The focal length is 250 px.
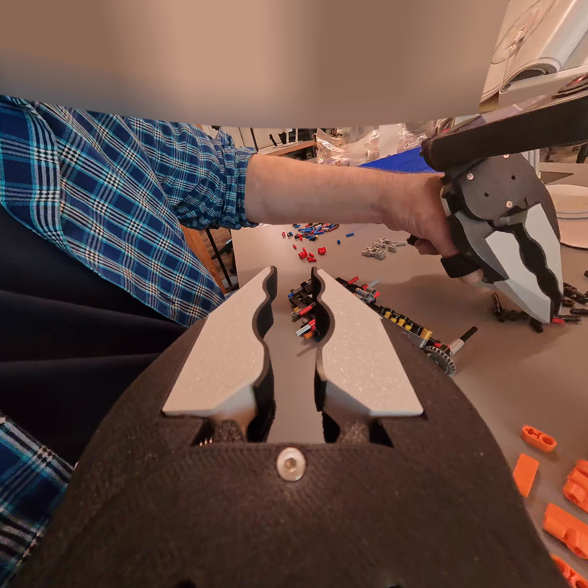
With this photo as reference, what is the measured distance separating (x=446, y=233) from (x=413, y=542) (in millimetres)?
251

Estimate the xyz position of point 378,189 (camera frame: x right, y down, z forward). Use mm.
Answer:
(94, -117, 275)

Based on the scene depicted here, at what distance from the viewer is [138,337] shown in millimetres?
204

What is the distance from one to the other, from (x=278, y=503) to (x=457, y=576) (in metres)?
0.029

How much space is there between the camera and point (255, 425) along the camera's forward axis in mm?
212

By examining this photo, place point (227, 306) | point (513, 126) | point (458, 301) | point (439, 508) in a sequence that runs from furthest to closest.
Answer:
point (458, 301) > point (513, 126) > point (227, 306) > point (439, 508)

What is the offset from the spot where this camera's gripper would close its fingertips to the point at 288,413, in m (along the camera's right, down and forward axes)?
(-0.005, 0.120, 0.064)

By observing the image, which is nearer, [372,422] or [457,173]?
[372,422]

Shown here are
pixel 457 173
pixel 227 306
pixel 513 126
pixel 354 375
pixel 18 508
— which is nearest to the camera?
pixel 354 375

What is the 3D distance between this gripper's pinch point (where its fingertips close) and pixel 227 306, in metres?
0.063

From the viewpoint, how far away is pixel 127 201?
0.713ft

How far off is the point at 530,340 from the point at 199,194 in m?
0.383

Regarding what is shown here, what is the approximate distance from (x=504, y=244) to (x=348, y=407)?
0.229 m

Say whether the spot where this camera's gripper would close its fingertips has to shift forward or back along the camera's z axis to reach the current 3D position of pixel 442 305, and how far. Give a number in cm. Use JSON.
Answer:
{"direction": "forward", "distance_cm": 12.7}

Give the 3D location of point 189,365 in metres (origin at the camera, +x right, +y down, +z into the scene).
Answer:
(-0.032, 0.022, 0.075)

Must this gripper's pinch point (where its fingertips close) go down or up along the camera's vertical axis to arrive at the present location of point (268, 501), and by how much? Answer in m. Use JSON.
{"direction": "down", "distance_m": 0.052}

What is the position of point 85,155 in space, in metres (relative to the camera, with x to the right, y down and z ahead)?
(-0.162, -0.108, 0.193)

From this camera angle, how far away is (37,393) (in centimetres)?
14.8

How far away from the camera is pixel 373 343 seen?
83mm

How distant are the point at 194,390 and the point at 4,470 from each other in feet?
0.445

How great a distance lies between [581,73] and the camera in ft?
0.912

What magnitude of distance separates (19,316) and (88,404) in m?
0.069

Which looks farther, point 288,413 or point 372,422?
point 288,413

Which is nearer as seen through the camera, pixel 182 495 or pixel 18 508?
pixel 182 495

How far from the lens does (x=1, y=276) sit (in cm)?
14.2

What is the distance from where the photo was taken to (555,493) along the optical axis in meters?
0.138

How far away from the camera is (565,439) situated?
15.6 cm
